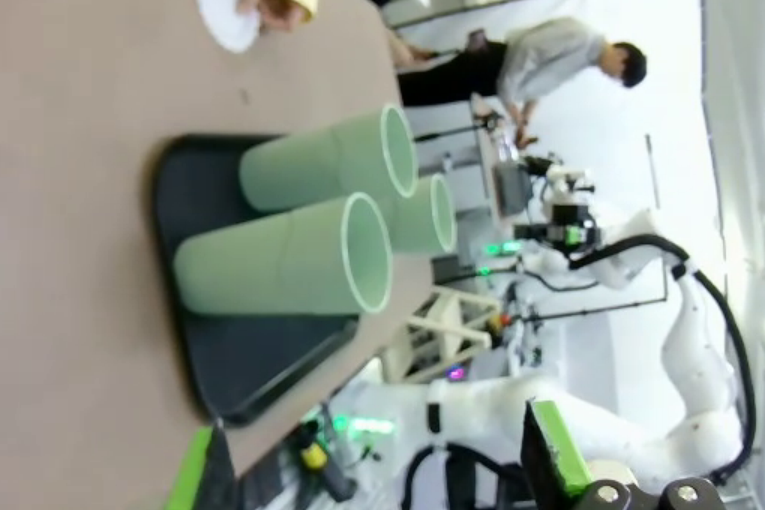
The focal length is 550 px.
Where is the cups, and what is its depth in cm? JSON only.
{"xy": [288, 252], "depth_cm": 37.6}
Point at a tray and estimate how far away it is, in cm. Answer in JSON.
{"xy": [245, 363], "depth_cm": 50.0}
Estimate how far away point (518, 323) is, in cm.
266.3
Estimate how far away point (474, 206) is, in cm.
271.4
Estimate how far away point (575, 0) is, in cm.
260.8
